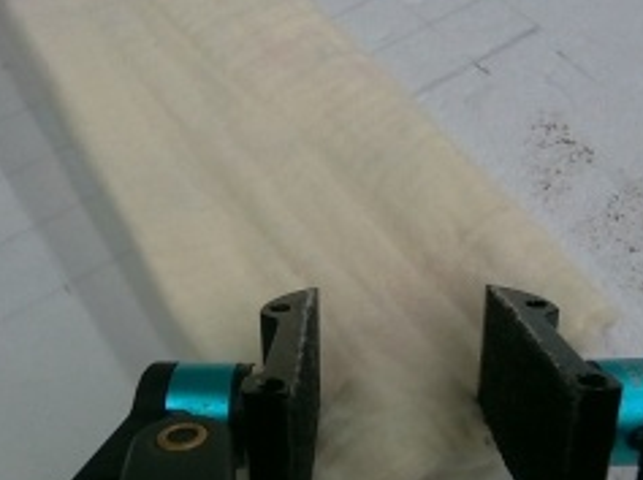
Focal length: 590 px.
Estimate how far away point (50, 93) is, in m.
0.161
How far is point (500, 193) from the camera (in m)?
0.130
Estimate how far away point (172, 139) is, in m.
0.149
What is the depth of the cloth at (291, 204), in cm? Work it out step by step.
True span ≈ 7.5 cm
Edge pixels: (152, 284), (433, 125)
Span in the image = sqrt((433 - 152)^2 + (284 - 125)^2) = 323 px
Distance from the camera = focal length * true span / span in the image = 590 * 7.5 / 323 = 13.7 cm
